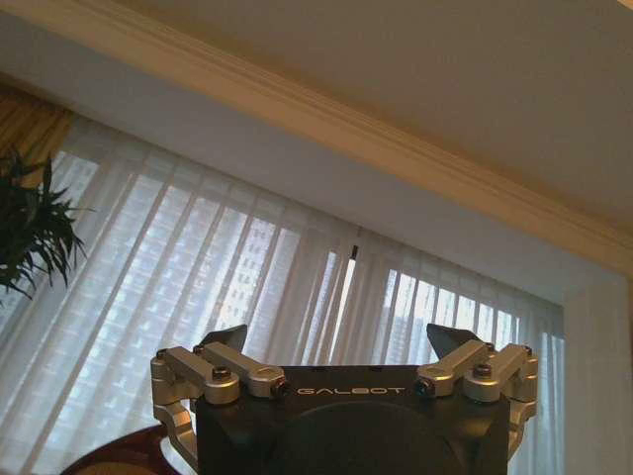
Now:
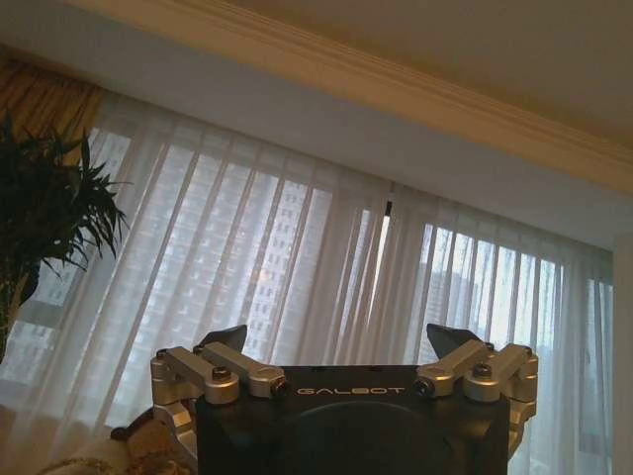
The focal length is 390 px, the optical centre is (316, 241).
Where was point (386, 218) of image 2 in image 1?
[351, 261]
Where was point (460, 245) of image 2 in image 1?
[422, 292]
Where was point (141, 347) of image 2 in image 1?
[86, 382]
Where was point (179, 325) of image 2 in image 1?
[131, 359]
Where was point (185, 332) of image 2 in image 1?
[137, 366]
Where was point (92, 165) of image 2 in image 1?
[53, 189]
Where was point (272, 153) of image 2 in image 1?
[243, 190]
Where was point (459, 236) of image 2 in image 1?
[421, 283]
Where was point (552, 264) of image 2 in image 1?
[508, 315]
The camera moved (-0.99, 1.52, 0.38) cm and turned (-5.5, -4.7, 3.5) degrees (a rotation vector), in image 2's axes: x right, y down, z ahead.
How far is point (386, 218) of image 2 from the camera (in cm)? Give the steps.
Match in image 1: (351, 261)
Lens distortion: small
With the camera's turn undone = (351, 261) rotated by (5.5, 4.7, -3.5) degrees = (384, 220)
Shift in x = 384 − 386 = -2 px, too small to triangulate
Depth by eye ≈ 264.9 cm
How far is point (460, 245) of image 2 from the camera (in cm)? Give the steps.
Match in image 1: (422, 292)
Lens distortion: small
With the camera's turn undone = (422, 292) rotated by (5.5, 4.7, -3.5) degrees = (458, 247)
Shift in x = 458 − 460 = -2 px, too small to triangulate
Depth by eye ≈ 271.6 cm
